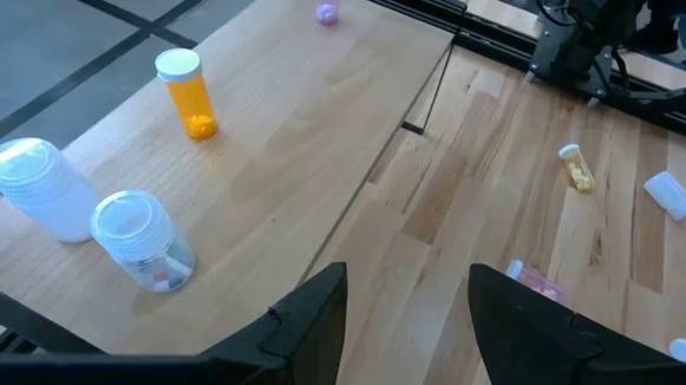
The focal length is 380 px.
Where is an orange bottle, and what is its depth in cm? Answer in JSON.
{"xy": [189, 96], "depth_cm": 25.6}
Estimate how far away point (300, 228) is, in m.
0.260
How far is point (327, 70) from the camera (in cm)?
34.6
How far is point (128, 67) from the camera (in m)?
1.691
